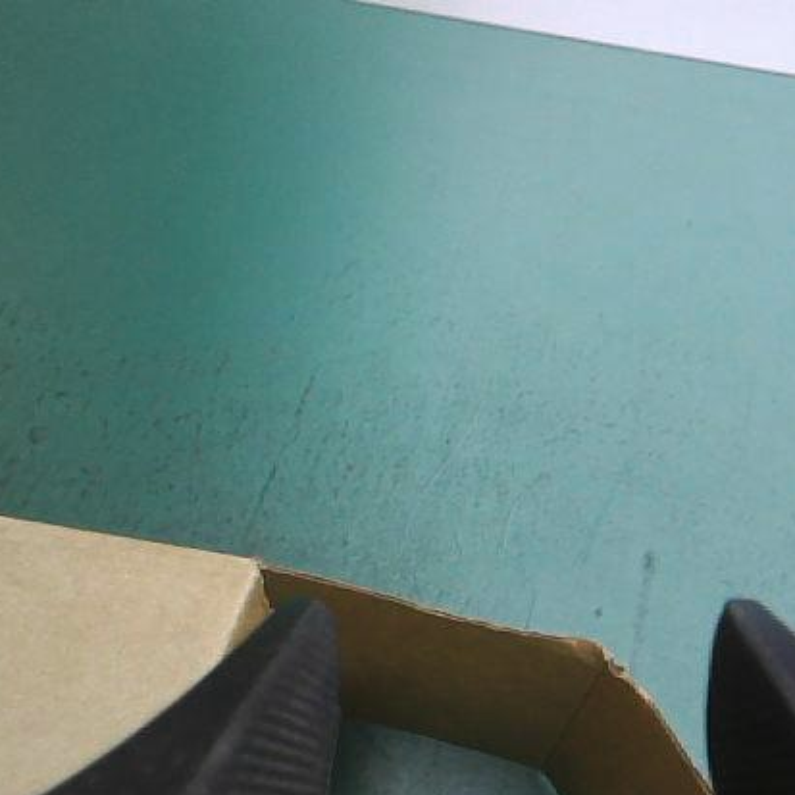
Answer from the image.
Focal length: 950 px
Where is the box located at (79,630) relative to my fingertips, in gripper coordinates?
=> Left by 4.6 inches, down by 2.8 inches, forward by 4.6 inches
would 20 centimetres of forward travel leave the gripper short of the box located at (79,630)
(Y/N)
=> N
